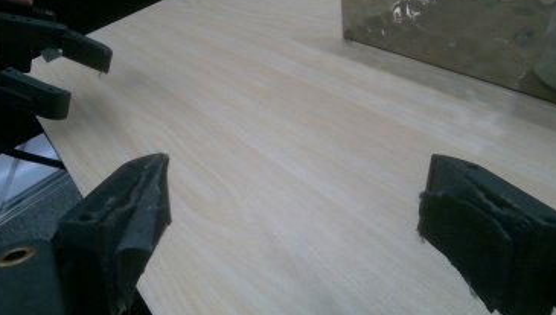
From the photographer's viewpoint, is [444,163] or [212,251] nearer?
[444,163]

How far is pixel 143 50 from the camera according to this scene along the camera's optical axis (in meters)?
0.382

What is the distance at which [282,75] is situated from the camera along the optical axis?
296 millimetres

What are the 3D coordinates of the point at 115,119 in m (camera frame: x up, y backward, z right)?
(0.034, -0.291, -0.147)

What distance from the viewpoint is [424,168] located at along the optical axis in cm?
20.0

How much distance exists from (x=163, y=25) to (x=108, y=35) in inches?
3.12

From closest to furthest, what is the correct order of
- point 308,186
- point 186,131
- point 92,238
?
point 92,238 < point 308,186 < point 186,131

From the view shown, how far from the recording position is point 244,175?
0.715ft

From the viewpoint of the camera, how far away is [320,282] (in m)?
0.162

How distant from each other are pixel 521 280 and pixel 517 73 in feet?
0.671

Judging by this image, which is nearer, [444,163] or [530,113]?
[444,163]

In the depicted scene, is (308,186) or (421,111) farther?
(421,111)

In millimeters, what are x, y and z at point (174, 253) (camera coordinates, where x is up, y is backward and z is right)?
(-54, -185, -58)

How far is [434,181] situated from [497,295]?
0.031m

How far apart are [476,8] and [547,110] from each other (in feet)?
0.261

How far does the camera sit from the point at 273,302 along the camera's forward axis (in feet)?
0.520

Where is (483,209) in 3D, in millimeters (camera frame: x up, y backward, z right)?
(-11, -75, 45)

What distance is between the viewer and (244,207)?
0.655 feet

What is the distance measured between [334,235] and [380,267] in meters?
0.027

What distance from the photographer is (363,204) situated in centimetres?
18.9

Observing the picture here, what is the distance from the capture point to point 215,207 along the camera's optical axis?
203 mm

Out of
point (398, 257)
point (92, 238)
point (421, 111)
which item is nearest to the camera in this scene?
point (92, 238)

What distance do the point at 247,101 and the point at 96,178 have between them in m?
0.131
